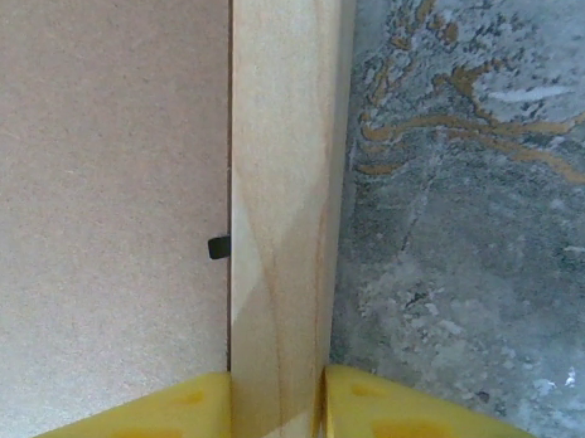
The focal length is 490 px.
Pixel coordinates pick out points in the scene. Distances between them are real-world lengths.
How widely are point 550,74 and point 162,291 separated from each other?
0.080 meters

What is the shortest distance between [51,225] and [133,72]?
0.127 feet

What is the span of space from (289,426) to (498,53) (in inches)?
2.78

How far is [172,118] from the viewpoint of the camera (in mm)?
90

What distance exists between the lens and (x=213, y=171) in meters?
0.091

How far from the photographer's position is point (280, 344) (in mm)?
83

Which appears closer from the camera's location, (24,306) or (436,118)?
(436,118)

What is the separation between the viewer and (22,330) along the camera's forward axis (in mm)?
112

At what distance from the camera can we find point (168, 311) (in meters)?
0.103

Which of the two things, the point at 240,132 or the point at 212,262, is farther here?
the point at 212,262

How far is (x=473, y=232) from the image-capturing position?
8.3 centimetres

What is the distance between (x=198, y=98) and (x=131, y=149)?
17 millimetres

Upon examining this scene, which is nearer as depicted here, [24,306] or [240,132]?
[240,132]

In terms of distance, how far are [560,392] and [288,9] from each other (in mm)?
79

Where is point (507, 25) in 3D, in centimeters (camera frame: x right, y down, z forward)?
(3.2, -2.9, 7.3)

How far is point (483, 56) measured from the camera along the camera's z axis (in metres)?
0.075

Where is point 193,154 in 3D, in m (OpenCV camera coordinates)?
(-0.018, -0.012, 0.091)

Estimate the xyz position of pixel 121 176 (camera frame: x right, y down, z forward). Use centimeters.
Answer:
(-3.4, -0.8, 9.5)

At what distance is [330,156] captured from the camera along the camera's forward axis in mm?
74

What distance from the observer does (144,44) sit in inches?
3.41

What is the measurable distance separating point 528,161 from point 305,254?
0.124ft
